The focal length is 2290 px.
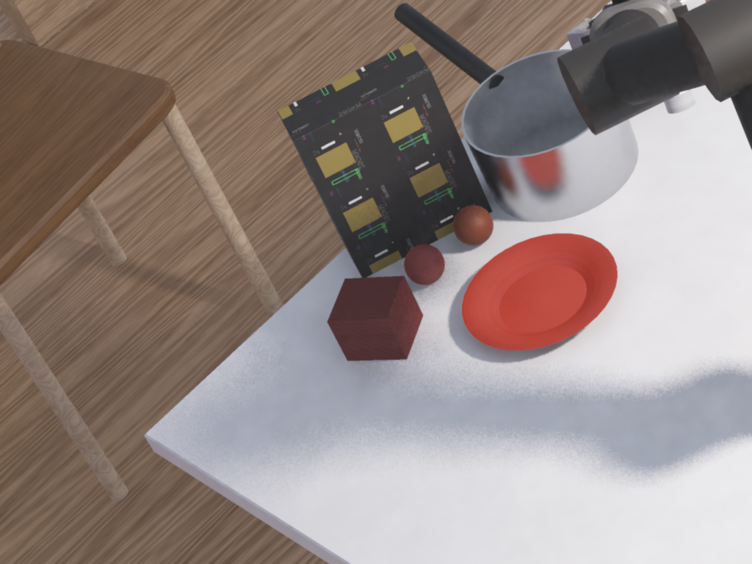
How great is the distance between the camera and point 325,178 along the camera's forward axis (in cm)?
236.0

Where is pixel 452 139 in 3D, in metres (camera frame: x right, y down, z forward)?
(0.080, -0.148, 2.383)

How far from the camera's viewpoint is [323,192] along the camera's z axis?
2.369 m

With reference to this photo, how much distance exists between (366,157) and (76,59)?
1.116m

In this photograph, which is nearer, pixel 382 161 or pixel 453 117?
pixel 382 161

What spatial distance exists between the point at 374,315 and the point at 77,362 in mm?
1395

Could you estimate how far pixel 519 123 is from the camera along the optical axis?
250.9cm

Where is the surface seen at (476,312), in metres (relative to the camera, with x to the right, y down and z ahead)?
(0.102, 0.031, 2.329)

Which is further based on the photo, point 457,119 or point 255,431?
point 457,119

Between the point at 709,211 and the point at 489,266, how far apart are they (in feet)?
0.762

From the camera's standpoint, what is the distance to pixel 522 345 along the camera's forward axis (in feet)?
7.437

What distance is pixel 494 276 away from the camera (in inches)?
92.90

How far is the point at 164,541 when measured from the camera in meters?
3.257

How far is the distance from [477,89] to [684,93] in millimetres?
254

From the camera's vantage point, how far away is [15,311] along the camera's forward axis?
3773 mm

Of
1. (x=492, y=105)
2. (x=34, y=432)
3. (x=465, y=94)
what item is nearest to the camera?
(x=492, y=105)

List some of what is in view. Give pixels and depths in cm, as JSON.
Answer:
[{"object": "ball", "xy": [473, 225], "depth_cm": 239.3}, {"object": "box", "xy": [385, 158], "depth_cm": 237.0}]

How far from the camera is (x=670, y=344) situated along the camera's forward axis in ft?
7.270
